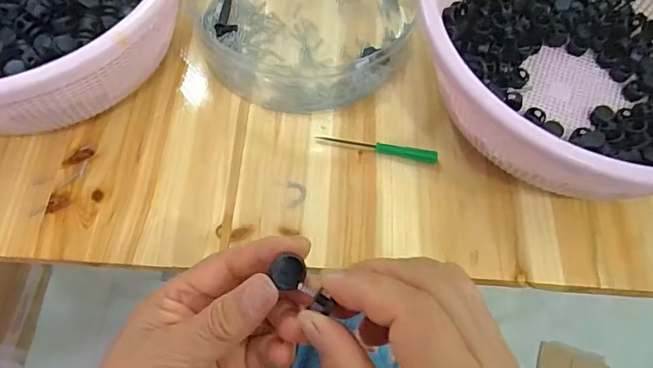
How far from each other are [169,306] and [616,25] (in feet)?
1.463

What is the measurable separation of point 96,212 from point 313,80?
205 millimetres

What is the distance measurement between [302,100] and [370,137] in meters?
0.066

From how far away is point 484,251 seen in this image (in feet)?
1.195

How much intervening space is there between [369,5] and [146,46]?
0.212 m

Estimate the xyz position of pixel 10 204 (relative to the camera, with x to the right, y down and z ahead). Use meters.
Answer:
(-0.239, 0.016, 0.370)

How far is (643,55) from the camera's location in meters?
0.433

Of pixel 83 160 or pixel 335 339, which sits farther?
pixel 83 160

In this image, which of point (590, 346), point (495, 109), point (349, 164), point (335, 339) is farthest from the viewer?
point (590, 346)

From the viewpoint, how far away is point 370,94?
0.425 m

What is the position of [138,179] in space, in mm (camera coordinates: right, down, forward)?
(-148, -4, 384)

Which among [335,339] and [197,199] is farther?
[197,199]

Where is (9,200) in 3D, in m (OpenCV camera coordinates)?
(-0.241, 0.013, 0.372)

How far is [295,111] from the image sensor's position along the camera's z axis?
414mm

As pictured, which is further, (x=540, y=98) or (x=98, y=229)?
(x=540, y=98)

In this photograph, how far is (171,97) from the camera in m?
0.421

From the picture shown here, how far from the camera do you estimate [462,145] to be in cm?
40.8

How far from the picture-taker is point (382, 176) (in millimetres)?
389

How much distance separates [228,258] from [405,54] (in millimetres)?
277

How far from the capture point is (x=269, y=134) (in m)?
0.405

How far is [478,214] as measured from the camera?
1.242 feet

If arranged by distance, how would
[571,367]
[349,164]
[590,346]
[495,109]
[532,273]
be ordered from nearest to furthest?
1. [495,109]
2. [532,273]
3. [349,164]
4. [571,367]
5. [590,346]

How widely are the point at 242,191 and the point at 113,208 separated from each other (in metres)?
0.097
